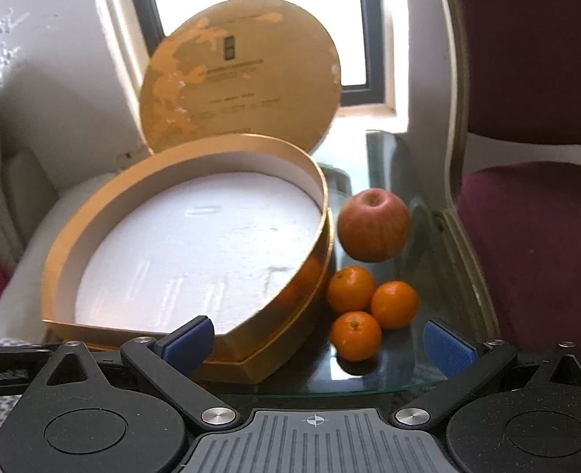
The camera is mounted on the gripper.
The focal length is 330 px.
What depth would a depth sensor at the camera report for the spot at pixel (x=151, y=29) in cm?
Roughly 56.5 cm
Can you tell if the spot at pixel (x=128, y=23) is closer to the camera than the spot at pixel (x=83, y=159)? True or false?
True
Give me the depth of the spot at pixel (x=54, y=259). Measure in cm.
Roughly 36.7 cm
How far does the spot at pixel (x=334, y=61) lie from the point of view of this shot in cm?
Roughly 47.1 cm
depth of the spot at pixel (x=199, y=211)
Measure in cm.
Roughly 47.1 cm
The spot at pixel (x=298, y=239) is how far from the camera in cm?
Roughly 39.4 cm
